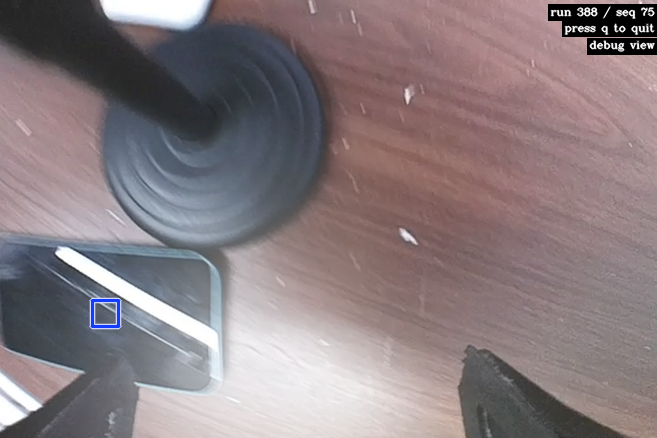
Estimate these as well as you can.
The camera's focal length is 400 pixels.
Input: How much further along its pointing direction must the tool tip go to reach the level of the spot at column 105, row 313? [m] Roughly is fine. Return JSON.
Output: {"result_m": 0.07}
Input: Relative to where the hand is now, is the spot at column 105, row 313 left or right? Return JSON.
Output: {"result": "left"}
